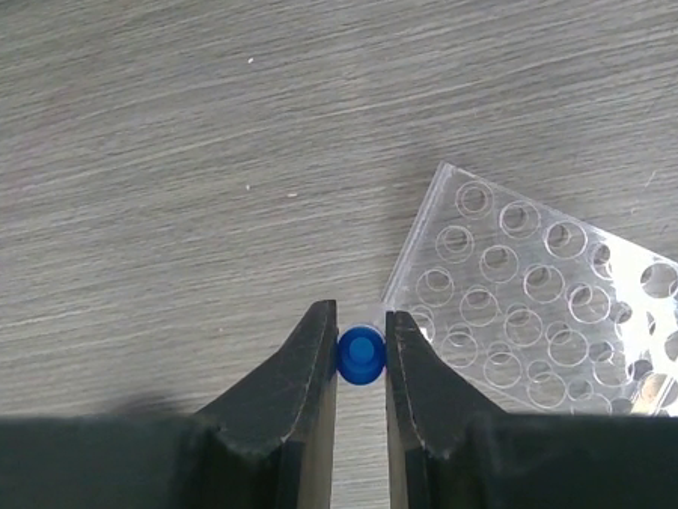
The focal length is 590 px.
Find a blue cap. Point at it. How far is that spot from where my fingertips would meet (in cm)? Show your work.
Where the fingertips would meet: at (360, 326), depth ≈ 14.9 cm
Blue cap: at (360, 362), depth ≈ 13.4 cm
Forward = object depth - fingertip depth = 13.4 - 14.9 = -1.5 cm
Right of the fingertips ≈ 0.0 cm
Down from the fingertips ≈ 0.6 cm
Straight-line distance = sqrt(forward^2 + right^2 + down^2) = sqrt((-1.5)^2 + 0.0^2 + 0.6^2) = 1.6 cm
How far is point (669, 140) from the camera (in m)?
0.244
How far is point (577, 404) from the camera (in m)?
0.262
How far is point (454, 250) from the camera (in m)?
0.263
